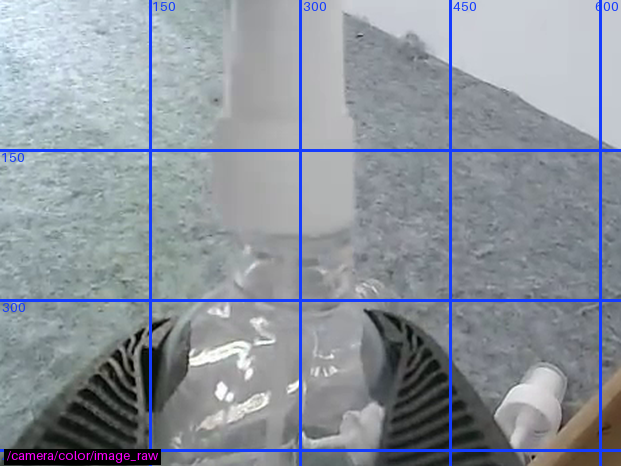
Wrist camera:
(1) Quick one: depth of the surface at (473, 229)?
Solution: 335 millimeters.
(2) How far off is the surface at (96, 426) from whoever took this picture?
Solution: 93 millimeters.
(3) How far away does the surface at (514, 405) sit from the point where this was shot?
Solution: 251 millimeters.
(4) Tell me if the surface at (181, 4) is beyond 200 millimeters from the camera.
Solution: Yes.
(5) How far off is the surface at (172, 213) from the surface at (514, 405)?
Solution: 182 millimeters.
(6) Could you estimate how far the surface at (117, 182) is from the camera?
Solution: 323 millimeters.
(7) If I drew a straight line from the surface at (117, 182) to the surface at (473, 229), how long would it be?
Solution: 194 millimeters.
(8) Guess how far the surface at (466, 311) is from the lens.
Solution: 291 millimeters.
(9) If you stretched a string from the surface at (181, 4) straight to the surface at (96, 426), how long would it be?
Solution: 443 millimeters.
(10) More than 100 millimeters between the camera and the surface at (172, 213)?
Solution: Yes.
